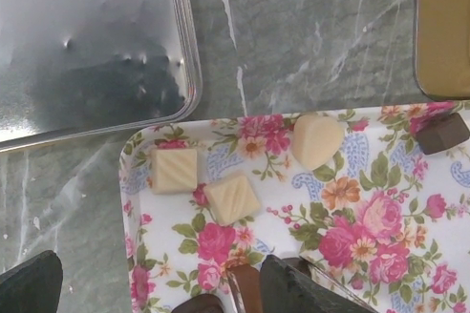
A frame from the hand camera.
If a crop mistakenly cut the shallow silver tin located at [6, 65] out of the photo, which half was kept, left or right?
Right.
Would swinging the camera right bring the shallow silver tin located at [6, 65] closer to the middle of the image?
No.
